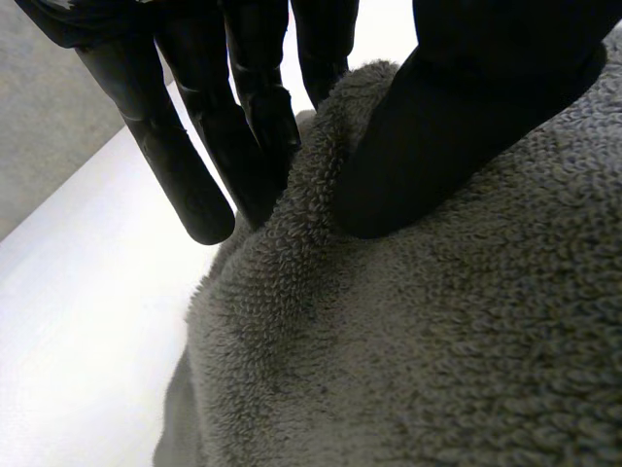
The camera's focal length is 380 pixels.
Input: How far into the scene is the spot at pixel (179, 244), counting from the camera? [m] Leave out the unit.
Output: 0.333
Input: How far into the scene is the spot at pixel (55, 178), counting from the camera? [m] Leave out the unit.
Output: 0.610
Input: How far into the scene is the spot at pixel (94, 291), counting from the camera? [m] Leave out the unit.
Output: 0.361
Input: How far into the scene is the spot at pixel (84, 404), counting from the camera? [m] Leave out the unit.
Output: 0.273
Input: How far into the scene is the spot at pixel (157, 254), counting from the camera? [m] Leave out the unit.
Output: 0.342
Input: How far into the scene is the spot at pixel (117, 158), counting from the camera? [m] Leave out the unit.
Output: 0.560
